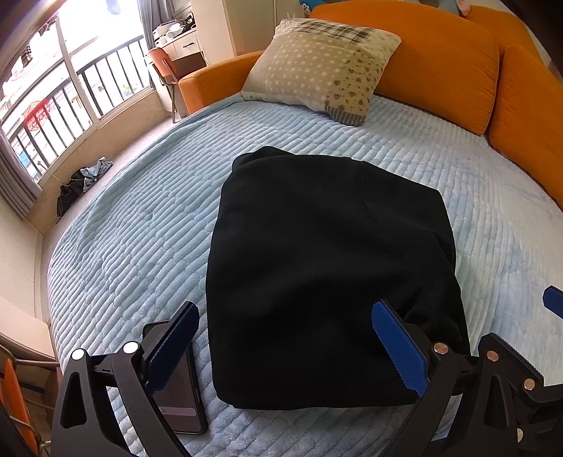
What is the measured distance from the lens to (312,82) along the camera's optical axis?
470 millimetres

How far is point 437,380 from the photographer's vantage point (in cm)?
4.4

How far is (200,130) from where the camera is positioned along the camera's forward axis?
0.55 meters

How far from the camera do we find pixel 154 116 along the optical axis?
6.324ft

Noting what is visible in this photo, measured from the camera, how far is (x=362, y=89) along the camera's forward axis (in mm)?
429

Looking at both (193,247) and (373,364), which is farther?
(193,247)

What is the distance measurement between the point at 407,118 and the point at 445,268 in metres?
0.51

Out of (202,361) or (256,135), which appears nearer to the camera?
(202,361)

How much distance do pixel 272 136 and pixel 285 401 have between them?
0.50 meters

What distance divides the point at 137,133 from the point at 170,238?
258.1 cm

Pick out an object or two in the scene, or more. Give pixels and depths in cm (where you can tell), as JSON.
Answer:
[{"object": "black garment", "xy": [328, 268]}, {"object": "light blue bedspread", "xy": [141, 229], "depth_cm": 34.0}, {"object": "smartphone", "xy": [178, 396], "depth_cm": 17.6}, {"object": "dotted pillow", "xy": [316, 66], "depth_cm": 44.2}]

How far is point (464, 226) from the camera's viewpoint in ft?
0.84

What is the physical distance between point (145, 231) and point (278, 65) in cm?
60.1

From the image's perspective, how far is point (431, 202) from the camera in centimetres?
22.7

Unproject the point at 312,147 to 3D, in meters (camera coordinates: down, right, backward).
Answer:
(-0.187, 0.063, -0.420)

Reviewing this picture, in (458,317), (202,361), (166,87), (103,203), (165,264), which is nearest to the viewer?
(458,317)

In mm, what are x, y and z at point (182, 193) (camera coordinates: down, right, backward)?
(-84, -196, -382)

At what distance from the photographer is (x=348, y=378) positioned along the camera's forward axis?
149mm
